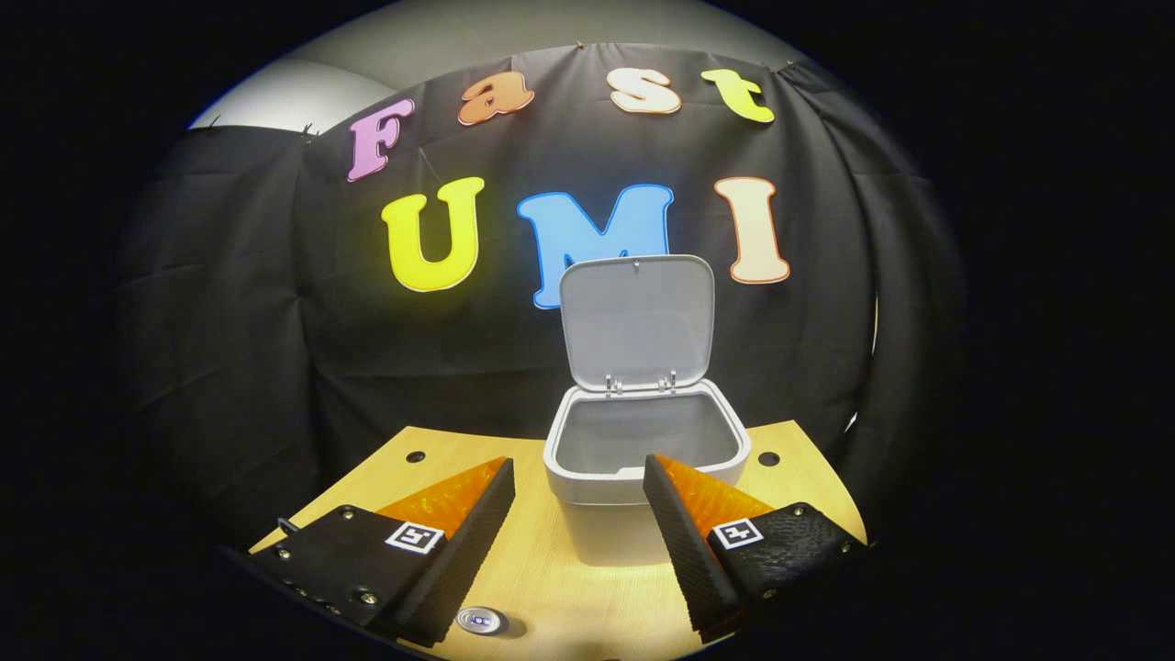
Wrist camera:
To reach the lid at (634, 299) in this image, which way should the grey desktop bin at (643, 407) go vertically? up
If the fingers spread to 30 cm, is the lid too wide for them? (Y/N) N
